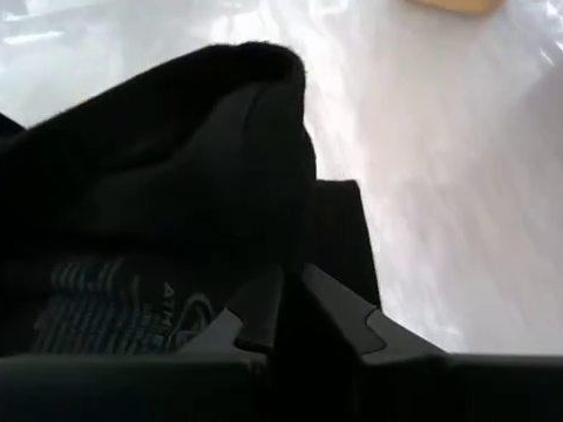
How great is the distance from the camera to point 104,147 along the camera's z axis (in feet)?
0.479

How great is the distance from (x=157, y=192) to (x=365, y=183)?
9.6 centimetres

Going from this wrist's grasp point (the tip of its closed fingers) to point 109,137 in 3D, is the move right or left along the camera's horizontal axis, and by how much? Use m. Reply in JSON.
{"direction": "left", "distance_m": 0.070}

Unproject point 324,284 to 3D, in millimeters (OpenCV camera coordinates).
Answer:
(10, 17, 88)

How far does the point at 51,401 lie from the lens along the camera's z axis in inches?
1.30

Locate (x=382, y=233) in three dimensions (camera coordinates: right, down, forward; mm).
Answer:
(44, 10, 169)

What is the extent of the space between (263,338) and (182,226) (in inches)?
3.17

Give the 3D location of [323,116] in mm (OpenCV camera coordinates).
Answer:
(21, -49, 201)

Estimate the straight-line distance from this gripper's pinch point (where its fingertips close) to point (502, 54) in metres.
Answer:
0.199

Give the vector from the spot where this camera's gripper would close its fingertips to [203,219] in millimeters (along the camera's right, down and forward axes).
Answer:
(-28, -16, 21)

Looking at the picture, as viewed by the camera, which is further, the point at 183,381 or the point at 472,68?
the point at 472,68

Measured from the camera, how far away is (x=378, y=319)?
0.235 ft

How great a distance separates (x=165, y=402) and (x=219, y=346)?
0.026 m

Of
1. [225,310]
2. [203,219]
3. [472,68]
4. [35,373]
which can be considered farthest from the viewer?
[472,68]

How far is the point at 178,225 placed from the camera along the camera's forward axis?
0.436 feet

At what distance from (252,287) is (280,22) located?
0.663 feet

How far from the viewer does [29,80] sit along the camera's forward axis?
0.211 meters

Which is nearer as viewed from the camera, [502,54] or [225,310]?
[225,310]

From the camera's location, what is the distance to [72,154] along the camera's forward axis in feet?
0.471

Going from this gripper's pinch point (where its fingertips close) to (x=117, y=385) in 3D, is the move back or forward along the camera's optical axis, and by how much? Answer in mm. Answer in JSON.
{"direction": "back", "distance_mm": 77}

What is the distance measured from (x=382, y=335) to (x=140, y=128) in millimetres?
123

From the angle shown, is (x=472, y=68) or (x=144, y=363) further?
(x=472, y=68)

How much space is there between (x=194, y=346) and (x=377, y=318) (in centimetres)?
3.4

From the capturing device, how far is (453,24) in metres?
0.237

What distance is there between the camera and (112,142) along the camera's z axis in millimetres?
146

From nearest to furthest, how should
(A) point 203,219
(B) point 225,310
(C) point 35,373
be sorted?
(C) point 35,373 < (B) point 225,310 < (A) point 203,219

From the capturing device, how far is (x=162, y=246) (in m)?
0.134
